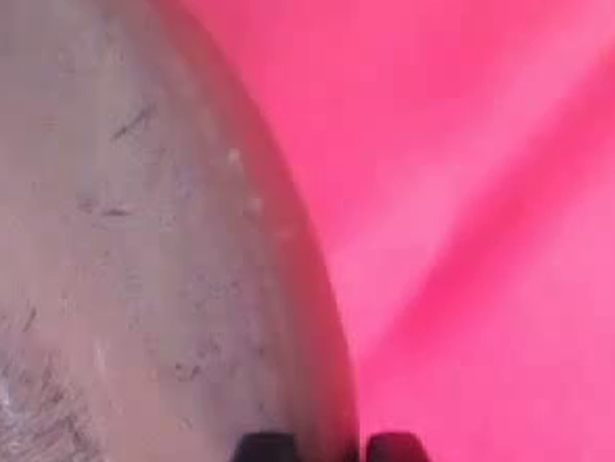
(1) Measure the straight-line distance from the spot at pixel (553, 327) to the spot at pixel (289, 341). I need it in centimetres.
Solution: 10.9
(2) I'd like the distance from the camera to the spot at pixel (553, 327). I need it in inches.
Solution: 8.1
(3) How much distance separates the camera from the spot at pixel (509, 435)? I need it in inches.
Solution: 8.4
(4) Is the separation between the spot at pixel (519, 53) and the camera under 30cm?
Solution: Yes
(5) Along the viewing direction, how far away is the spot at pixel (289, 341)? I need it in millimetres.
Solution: 110
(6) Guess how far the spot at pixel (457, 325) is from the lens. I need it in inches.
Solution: 8.5
